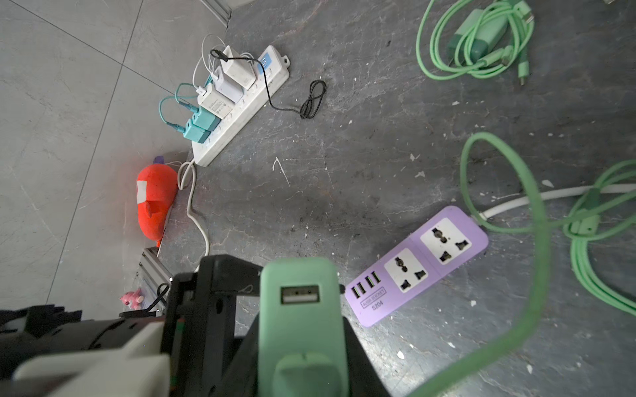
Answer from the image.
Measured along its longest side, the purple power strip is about 159 mm.
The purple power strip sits 227 mm from the camera.
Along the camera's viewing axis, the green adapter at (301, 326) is 66 mm out.
